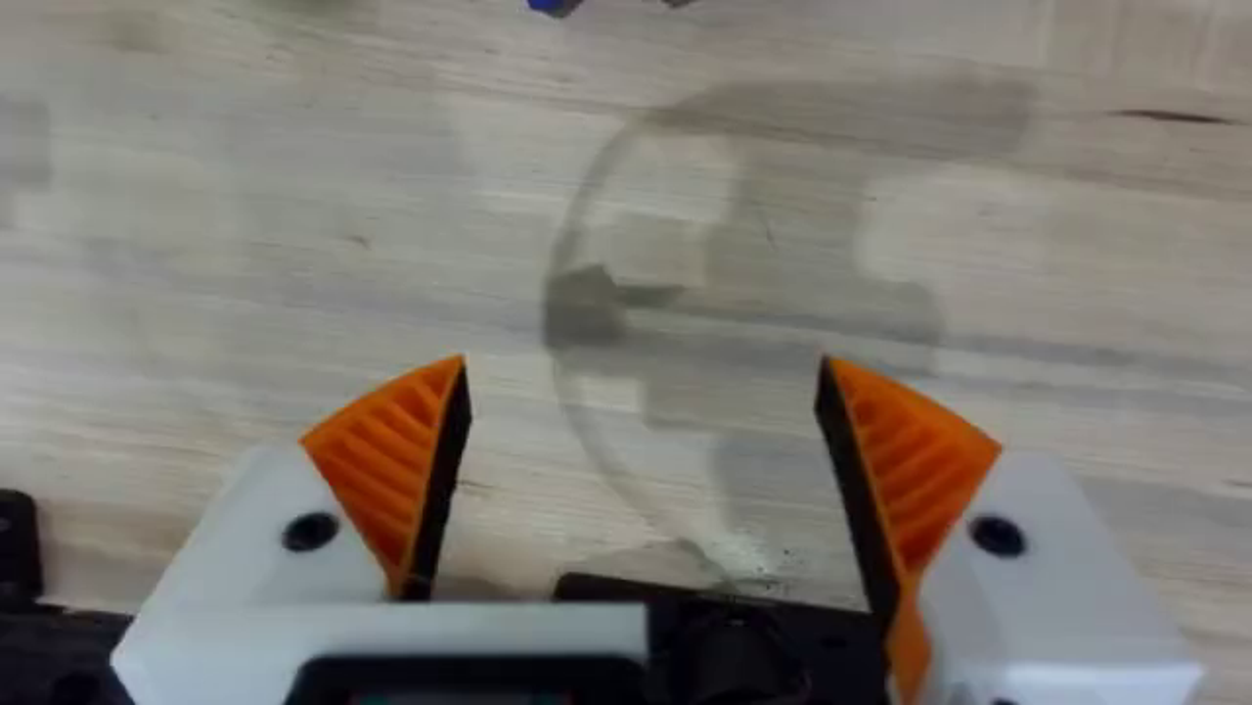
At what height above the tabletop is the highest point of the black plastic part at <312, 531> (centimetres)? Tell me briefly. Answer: Its top is 27.1 centimeters up.
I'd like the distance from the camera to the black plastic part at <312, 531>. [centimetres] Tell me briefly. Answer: About 9.5 centimeters.
